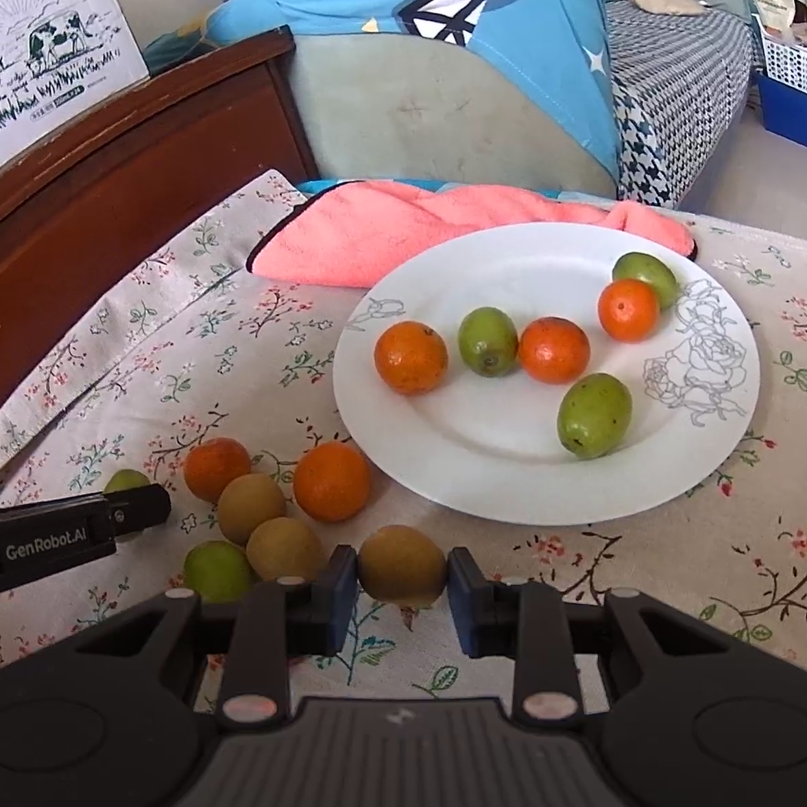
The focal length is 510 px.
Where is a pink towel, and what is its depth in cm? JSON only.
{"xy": [406, 232], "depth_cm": 30.5}
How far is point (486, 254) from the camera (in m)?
0.286
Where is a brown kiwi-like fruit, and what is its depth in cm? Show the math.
Position in the image: (401, 564)
Opposite edges: (393, 603), (411, 526)
Span in pixels = sqrt((411 - 393)**2 + (603 - 526)**2) = 79 px
Actual span ~ 2.2 cm
Depth = focal length * actual span / span in pixels = 510 * 2.2 / 79 = 14.2 cm
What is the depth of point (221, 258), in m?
0.391
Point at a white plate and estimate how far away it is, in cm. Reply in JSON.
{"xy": [475, 451], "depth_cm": 20.3}
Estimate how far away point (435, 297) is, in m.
0.273
